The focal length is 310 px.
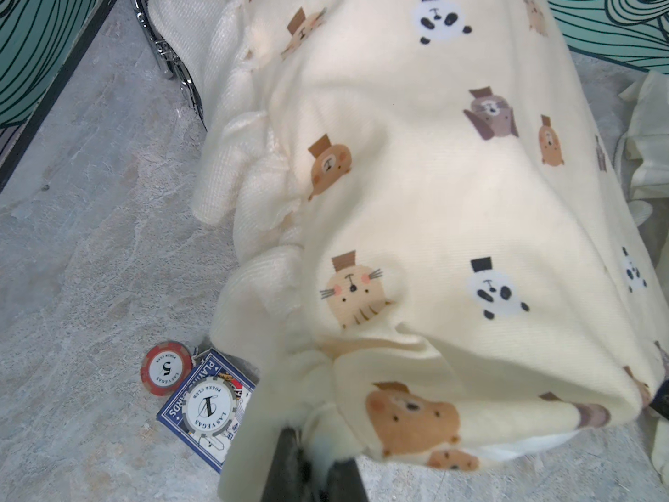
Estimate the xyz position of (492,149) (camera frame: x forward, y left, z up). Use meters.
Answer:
(0.132, -0.063, 0.038)

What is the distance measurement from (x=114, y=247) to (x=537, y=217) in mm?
313

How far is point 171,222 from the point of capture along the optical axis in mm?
284

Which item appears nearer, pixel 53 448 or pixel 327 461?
pixel 327 461

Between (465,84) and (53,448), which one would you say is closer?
(465,84)

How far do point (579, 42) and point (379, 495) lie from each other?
65.5cm

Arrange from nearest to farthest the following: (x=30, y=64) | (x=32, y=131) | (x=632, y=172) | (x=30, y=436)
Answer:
(x=30, y=436)
(x=32, y=131)
(x=30, y=64)
(x=632, y=172)

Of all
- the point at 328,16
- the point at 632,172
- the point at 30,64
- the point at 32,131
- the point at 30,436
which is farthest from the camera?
the point at 632,172

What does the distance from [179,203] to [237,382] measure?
0.170 metres

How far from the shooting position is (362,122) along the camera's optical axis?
0.439 ft

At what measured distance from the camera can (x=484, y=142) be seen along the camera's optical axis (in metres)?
0.132

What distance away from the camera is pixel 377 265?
116 mm

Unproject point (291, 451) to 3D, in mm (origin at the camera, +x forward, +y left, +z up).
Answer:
(80, 12, -50)

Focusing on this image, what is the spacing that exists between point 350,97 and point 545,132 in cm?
11.9

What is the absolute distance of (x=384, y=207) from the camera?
120mm

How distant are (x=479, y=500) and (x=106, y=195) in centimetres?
41.9

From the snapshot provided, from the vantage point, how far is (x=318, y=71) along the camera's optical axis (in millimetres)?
151

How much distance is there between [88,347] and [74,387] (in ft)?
0.097

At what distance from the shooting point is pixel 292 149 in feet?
0.510

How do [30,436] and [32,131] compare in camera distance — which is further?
[32,131]

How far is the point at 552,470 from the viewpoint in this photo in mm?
281

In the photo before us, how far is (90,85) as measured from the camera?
0.318m

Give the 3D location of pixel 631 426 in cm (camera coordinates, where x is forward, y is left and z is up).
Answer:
(31.0, -27.9, -15.6)
